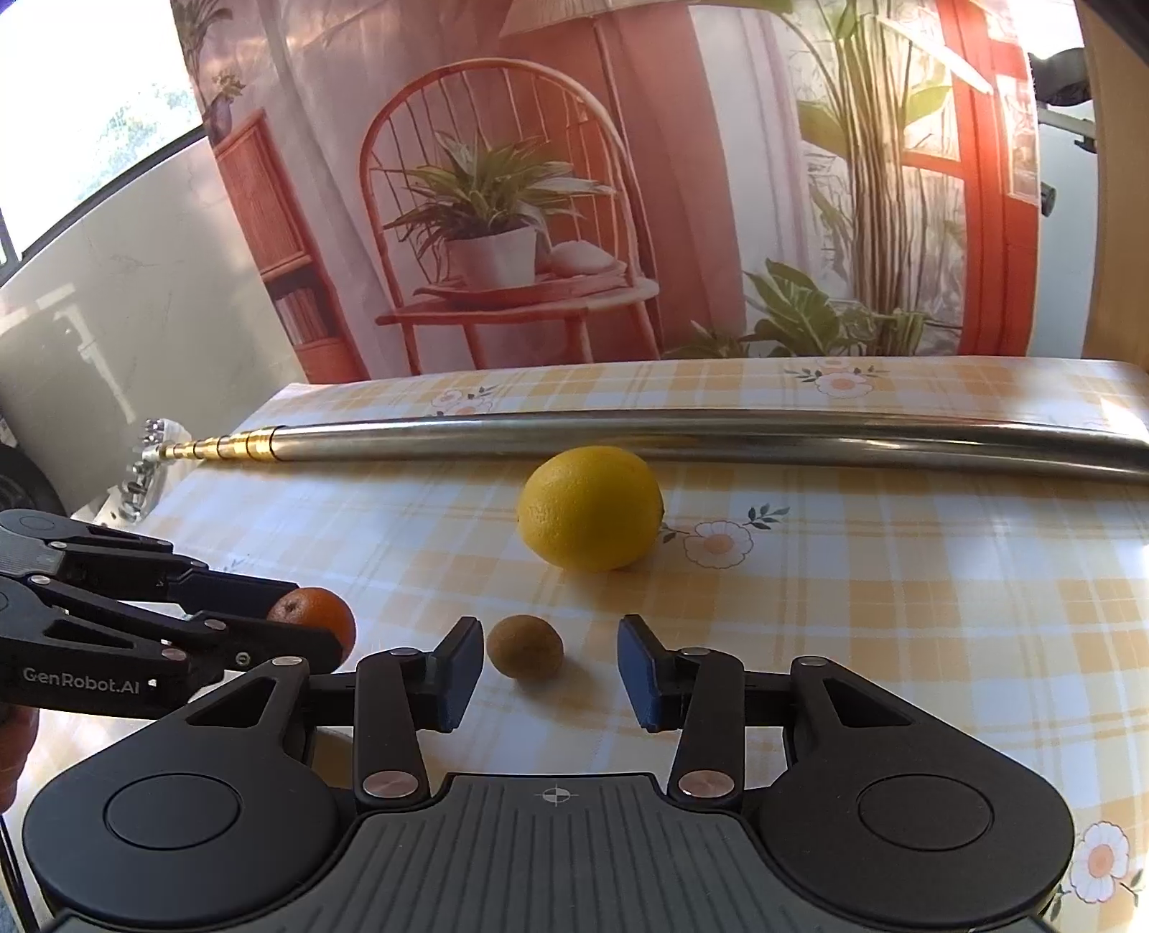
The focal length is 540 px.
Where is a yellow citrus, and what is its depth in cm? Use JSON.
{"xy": [592, 503], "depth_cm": 20.8}
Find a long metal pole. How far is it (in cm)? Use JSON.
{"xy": [724, 435], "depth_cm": 25.7}
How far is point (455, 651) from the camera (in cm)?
11.3
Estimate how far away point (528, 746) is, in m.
0.178
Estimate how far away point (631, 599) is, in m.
0.220
